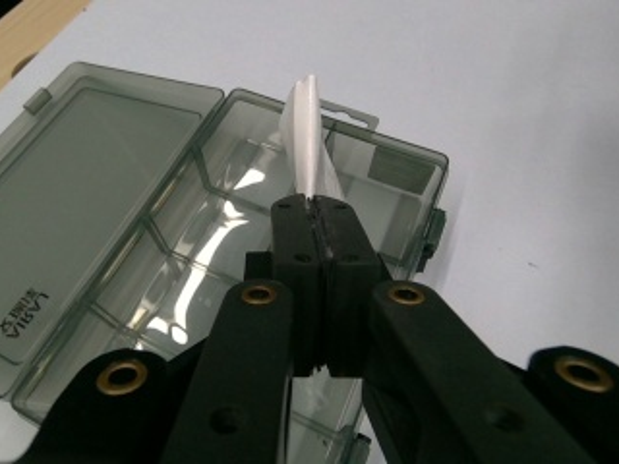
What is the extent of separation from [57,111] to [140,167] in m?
0.08

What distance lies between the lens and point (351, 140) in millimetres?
243

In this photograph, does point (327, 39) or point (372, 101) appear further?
point (327, 39)

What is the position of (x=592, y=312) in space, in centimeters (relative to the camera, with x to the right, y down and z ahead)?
(15.0, 4.3, 23.3)

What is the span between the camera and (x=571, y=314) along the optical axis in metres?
0.23

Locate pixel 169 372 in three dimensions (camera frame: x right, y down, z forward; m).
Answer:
(-0.021, 0.021, 0.062)

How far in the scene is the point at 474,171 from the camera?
0.903ft

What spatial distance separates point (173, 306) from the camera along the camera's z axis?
222mm

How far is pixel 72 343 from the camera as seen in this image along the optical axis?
188 millimetres

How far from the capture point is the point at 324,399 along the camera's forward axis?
203mm

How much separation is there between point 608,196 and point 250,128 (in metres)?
0.23

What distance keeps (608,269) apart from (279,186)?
0.19m

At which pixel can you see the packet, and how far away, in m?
[312,145], 0.131 m

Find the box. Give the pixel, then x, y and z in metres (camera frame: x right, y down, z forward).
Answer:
(192, 240), at (-0.069, 0.005, 0.242)

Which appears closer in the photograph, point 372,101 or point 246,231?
point 246,231

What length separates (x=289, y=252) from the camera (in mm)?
91

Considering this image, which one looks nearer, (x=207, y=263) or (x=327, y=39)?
(x=207, y=263)

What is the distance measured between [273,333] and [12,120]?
0.31m

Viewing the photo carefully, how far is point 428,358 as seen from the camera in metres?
0.06
